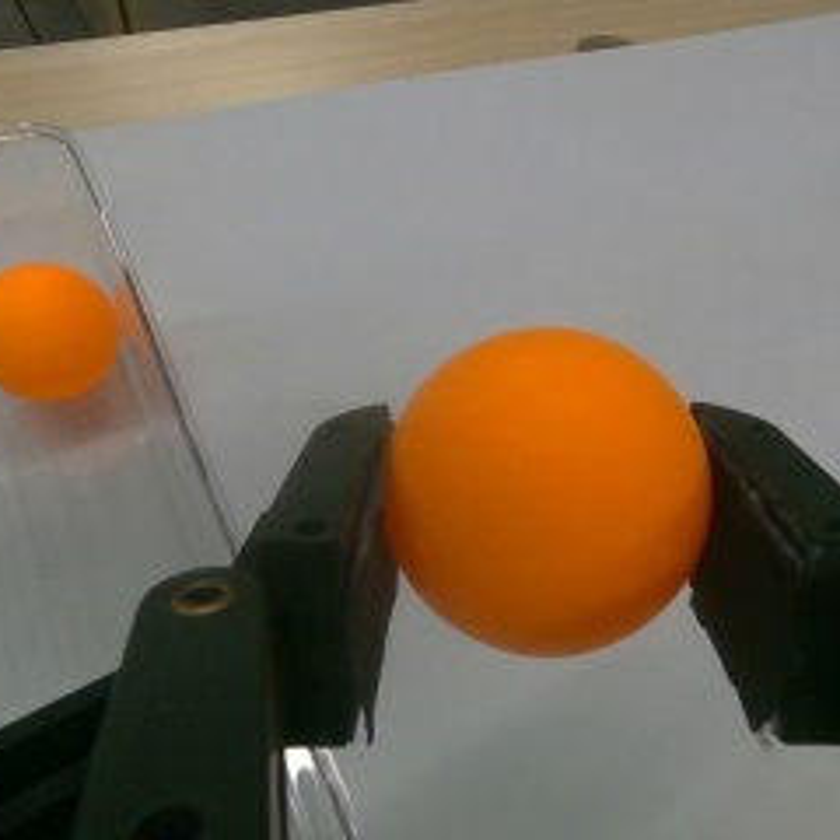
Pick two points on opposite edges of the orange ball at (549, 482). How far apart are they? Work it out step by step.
Physical span ≈ 3.3 cm
Edges: (549, 330), (549, 652)
Apparent span = 652 - 330 = 322 px
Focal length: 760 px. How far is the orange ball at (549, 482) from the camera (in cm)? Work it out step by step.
Distance = focal length · physical span / apparent span = 760 · 3.3 / 322 = 7.8 cm
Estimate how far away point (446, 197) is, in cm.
32.5
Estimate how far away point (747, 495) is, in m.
0.07
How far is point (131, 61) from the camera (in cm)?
37.9
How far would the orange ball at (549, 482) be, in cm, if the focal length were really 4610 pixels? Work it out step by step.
Distance = focal length · physical span / apparent span = 4610 · 3.3 / 322 = 47.2 cm
